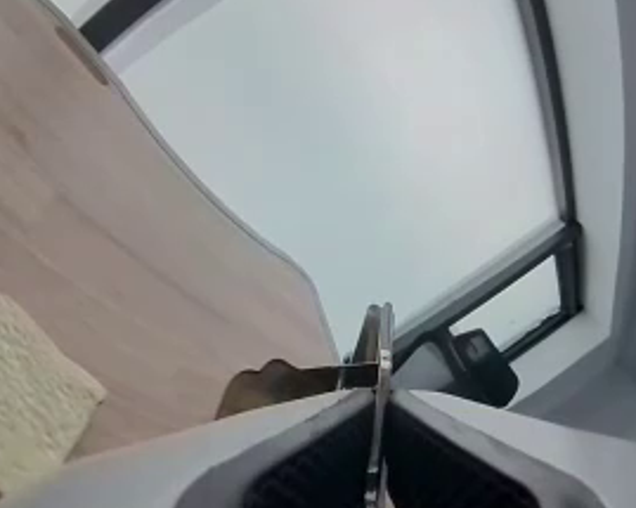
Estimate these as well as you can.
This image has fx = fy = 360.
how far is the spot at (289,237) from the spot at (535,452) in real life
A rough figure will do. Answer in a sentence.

distance from the spot at (535,452) to the spot at (289,237) is roughly 121 centimetres

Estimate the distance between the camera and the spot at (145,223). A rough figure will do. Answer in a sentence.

In this image, the depth of the spot at (145,223) is roughly 42 centimetres.

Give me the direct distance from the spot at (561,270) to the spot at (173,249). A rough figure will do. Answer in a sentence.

Measured in 3D, the distance from the spot at (561,270) to the spot at (173,249) is 196 centimetres.

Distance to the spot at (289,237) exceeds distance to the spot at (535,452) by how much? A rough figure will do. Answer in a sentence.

The range offset of the spot at (289,237) beyond the spot at (535,452) is 119 centimetres.

